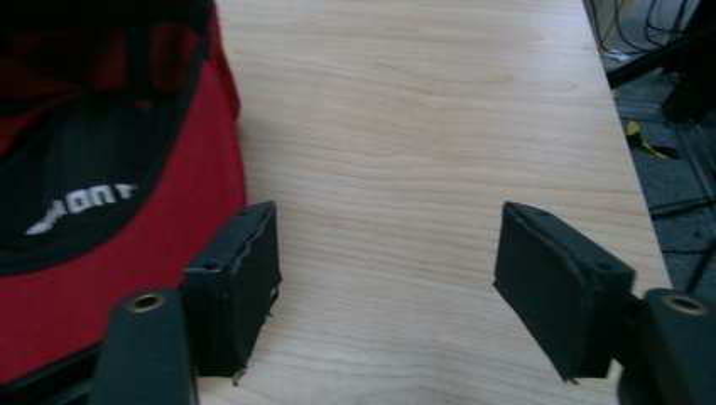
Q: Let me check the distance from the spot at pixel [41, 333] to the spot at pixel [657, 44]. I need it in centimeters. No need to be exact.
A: About 178 centimeters.
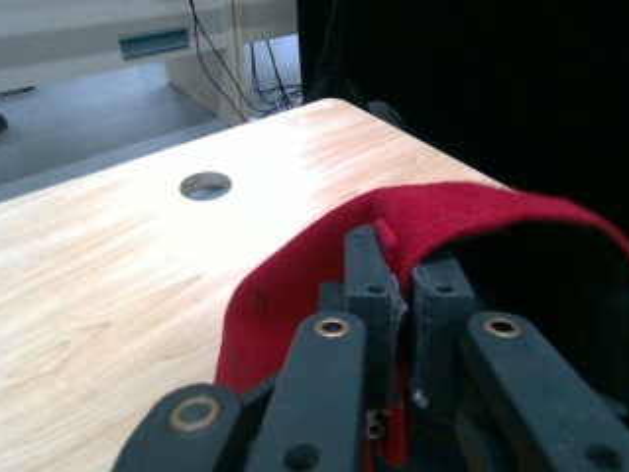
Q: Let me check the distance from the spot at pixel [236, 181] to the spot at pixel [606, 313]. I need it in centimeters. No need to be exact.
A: About 37 centimeters.
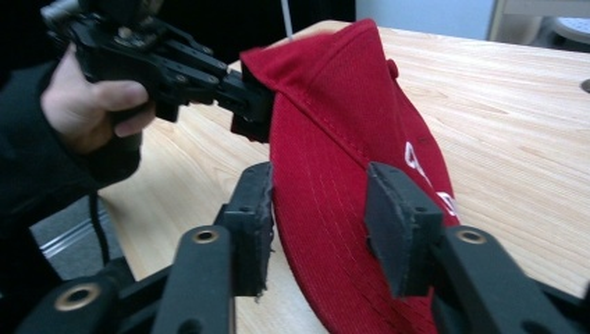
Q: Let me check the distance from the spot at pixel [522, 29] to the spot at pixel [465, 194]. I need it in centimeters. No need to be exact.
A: About 168 centimeters.
